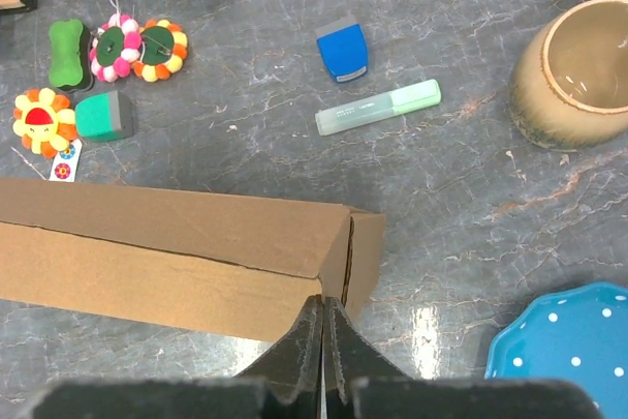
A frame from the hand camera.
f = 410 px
1. Someone behind the camera is looking at the teal block at (104, 119). Which way should they turn their head to see the blue eraser, left or right?
Right.
2. From the camera's view, is the claim 'the blue eraser is not left of the tan cup' mistaken?
Yes.
3. From the camera's view, which way would the tan cup have to be slid to move it toward the gripper, right or left?
Left.
4. On a round trip from its current spot to the teal block at (104, 119) and back, does the gripper's return leg head left in the camera view?
No.
